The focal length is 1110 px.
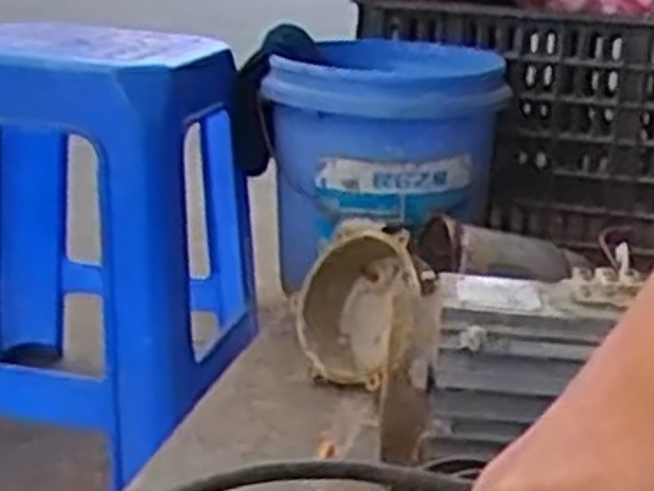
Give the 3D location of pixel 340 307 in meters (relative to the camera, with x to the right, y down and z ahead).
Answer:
(0.013, 0.060, 1.085)

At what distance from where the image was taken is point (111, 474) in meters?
1.133

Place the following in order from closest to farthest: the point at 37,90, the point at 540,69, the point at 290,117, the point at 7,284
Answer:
the point at 37,90 → the point at 290,117 → the point at 540,69 → the point at 7,284

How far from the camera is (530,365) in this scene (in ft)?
2.317

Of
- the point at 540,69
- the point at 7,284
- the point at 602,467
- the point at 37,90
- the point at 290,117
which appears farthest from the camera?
the point at 7,284

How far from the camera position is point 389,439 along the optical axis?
71.5 cm

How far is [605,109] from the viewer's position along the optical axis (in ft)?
4.398

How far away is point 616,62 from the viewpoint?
1328 mm

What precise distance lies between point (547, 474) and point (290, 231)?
44.23 inches

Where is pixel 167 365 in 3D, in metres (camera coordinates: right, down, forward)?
(-0.169, 0.127, 1.180)

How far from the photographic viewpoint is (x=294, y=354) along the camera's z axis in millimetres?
1189

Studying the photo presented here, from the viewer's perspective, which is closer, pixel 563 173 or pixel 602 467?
pixel 602 467

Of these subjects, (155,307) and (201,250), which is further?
(201,250)

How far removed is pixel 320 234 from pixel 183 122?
19.7cm

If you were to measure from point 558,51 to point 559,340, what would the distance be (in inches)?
28.06

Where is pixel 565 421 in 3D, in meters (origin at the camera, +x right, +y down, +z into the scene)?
(0.047, 0.035, 0.216)

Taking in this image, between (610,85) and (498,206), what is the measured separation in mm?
220

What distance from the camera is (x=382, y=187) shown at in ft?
3.852

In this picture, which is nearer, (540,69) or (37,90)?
(37,90)

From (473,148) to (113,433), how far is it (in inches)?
18.83

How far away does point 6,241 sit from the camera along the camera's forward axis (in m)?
1.447

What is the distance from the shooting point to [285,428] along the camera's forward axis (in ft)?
2.904

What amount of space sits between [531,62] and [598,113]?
0.103 m
